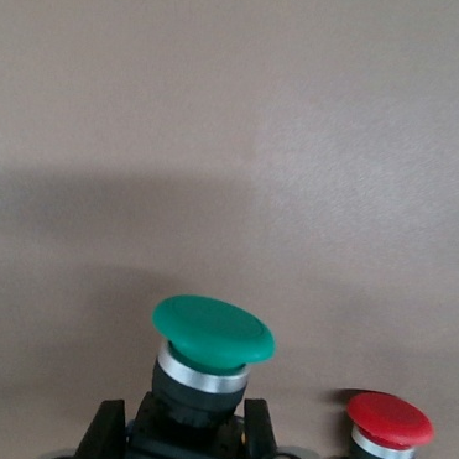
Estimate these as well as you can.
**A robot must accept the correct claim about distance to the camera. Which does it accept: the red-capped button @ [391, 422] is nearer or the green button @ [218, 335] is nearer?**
the green button is nearer

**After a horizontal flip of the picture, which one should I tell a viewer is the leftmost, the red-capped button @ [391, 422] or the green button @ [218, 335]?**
the red-capped button

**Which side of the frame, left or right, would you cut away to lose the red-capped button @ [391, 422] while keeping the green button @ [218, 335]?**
right

